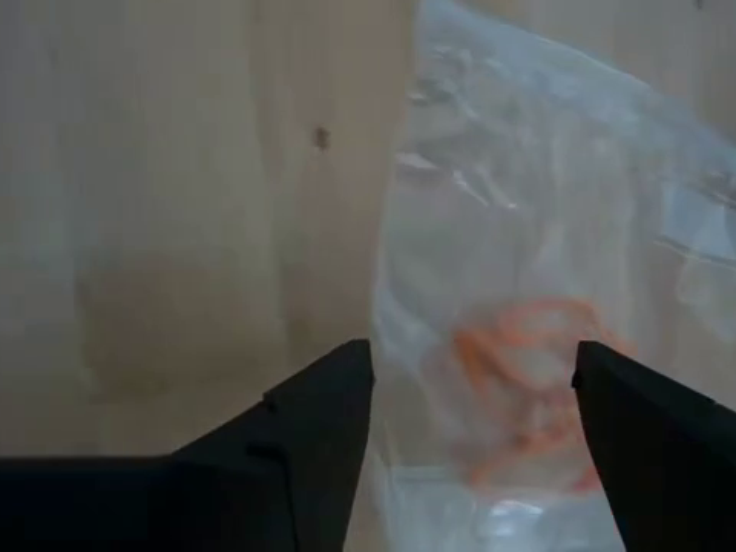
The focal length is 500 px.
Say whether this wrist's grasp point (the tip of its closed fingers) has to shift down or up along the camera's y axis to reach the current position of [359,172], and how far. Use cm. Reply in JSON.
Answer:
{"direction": "up", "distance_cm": 4.8}

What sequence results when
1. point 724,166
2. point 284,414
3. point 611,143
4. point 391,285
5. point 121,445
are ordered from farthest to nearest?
point 724,166 → point 611,143 → point 391,285 → point 121,445 → point 284,414

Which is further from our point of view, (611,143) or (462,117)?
(611,143)

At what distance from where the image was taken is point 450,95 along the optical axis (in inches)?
5.96

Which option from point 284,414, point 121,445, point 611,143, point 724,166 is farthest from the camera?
point 724,166

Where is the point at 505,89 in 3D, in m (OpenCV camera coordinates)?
(0.045, -0.061, 0.158)

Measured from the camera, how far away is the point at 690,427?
0.06m

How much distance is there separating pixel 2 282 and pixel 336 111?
0.285 ft

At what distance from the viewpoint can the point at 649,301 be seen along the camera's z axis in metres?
0.18

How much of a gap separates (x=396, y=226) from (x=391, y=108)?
0.113 feet

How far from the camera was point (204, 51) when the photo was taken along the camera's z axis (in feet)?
0.42

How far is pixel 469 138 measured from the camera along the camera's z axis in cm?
15.3

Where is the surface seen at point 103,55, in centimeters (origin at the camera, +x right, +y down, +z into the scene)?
(-6.0, -5.1, 12.1)

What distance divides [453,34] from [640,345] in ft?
0.42

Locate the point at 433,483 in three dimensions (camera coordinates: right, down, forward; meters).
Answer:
(0.019, 0.060, 0.144)

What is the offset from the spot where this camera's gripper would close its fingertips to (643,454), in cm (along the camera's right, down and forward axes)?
(2.0, 0.9, -3.5)

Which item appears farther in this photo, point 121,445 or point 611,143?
point 611,143

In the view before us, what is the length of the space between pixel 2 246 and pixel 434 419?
11.2 centimetres

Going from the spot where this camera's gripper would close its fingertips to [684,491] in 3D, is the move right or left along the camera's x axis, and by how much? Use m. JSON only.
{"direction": "right", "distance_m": 0.020}

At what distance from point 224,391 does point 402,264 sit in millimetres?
58

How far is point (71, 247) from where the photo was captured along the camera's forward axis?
0.385 ft

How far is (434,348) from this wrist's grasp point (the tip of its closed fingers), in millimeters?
39

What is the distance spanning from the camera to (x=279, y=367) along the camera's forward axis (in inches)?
5.16

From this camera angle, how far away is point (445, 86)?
15.1 centimetres

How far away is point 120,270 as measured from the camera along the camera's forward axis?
0.12 m

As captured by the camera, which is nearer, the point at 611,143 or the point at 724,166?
the point at 611,143

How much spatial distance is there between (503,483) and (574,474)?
0.03 metres
